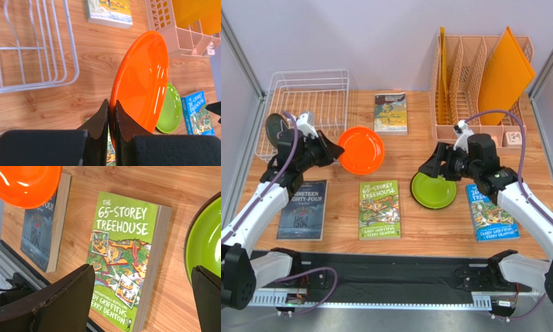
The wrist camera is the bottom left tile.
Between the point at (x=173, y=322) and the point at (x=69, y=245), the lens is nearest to the point at (x=173, y=322).
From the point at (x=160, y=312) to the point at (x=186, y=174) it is 199 mm.
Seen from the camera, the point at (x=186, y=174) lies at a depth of 288 mm.
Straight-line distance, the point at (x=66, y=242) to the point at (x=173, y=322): 278 mm.
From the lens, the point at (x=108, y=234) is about 365 mm away.
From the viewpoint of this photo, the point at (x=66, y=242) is 491 mm away.
